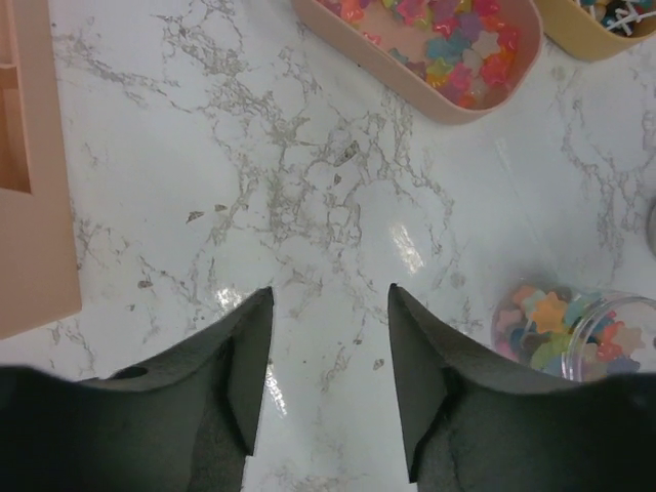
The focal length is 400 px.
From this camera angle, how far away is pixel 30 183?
0.25m

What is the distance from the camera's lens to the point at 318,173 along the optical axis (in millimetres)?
313

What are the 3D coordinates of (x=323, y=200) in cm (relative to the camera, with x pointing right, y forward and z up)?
(-0.8, 31.4, 3.7)

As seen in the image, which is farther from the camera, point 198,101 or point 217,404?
point 198,101

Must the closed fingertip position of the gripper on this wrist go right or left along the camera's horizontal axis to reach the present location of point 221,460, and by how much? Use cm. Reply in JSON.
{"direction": "left", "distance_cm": 2.1}

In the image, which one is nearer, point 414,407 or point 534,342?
point 414,407

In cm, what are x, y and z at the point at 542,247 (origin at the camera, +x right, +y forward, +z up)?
(17.6, 33.6, 0.0)

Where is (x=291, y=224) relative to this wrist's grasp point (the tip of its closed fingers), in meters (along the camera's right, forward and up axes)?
(-0.031, 0.162, 0.036)

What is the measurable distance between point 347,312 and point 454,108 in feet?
0.56

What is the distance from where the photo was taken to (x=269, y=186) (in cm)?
30.8

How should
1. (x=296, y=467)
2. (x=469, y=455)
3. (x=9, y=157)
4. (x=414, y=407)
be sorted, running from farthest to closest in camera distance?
(x=296, y=467) > (x=9, y=157) > (x=414, y=407) > (x=469, y=455)

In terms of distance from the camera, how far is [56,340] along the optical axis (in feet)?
0.96

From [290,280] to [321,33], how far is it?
0.615ft

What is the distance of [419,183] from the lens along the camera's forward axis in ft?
1.06

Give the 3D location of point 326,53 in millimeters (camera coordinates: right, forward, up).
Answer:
(-6, 312, 151)

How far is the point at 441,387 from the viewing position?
2.98 inches

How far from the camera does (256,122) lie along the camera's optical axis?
30.7cm

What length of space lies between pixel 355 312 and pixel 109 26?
283 mm

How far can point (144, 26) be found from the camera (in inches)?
11.64

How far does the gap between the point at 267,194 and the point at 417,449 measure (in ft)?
0.79

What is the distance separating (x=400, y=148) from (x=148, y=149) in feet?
0.63

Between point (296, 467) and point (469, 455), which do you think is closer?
point (469, 455)

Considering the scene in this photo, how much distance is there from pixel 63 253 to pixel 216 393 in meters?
0.26

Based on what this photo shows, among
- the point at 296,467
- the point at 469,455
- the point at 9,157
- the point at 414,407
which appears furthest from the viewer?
the point at 296,467

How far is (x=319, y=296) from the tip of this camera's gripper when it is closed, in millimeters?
166

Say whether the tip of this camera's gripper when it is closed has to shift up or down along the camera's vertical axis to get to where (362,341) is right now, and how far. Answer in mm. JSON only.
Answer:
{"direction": "down", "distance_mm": 56}

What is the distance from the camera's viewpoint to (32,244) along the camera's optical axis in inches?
9.51
